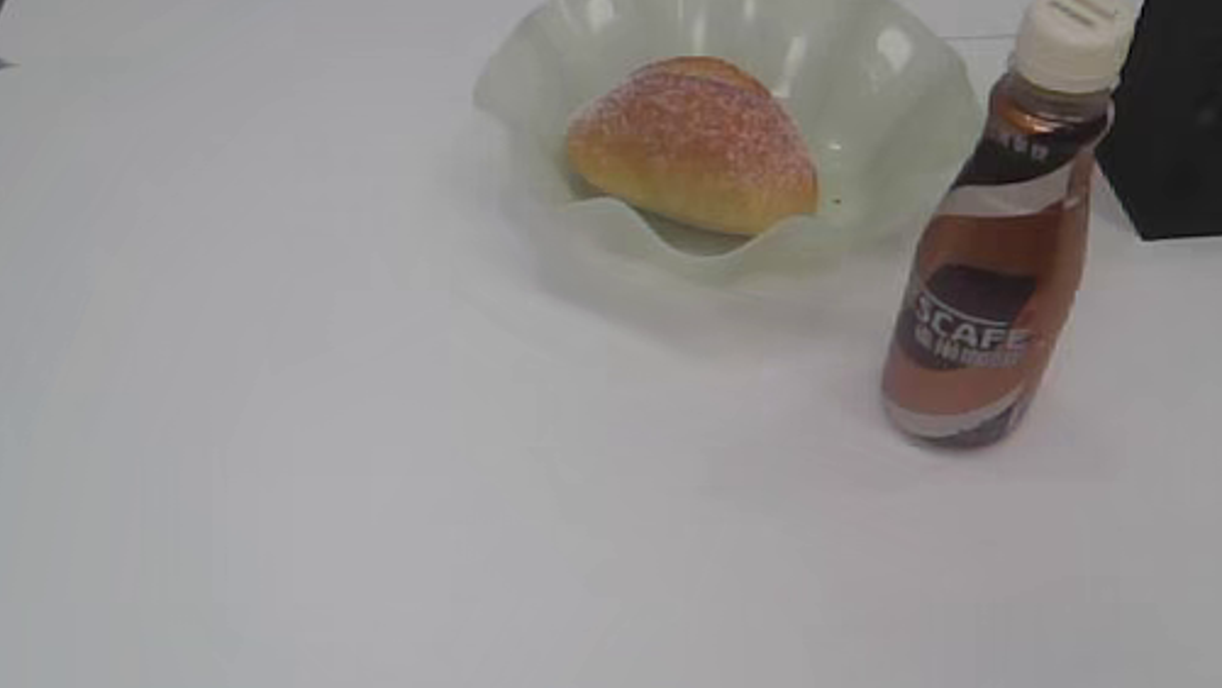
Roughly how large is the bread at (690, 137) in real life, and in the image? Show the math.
True size ≈ 10.1 cm
Endpoints: (590, 104), (814, 178)
Apparent size = √((814 − 590)² + (178 − 104)²) = 236 px
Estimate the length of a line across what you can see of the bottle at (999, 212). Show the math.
True size ≈ 4.5 cm
Endpoints: (948, 196), (1083, 238)
Apparent size = √((1083 − 948)² + (238 − 196)²) = 141 px
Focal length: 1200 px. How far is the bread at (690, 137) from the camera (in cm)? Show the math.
Distance from the camera = focal length × true size / apparent size = 1200 × 10.1 / 236 = 51.4 cm
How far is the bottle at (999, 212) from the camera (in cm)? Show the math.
Distance from the camera = focal length × true size / apparent size = 1200 × 4.5 / 141 = 38.3 cm
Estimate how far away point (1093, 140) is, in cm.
36.5
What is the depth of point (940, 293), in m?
0.407
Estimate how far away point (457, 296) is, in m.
0.509
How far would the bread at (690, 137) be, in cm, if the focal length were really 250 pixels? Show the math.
Distance from the camera = focal length × true size / apparent size = 250 × 10.1 / 236 = 10.7 cm
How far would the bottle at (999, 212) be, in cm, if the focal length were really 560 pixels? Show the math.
Distance from the camera = focal length × true size / apparent size = 560 × 4.5 / 141 = 17.9 cm
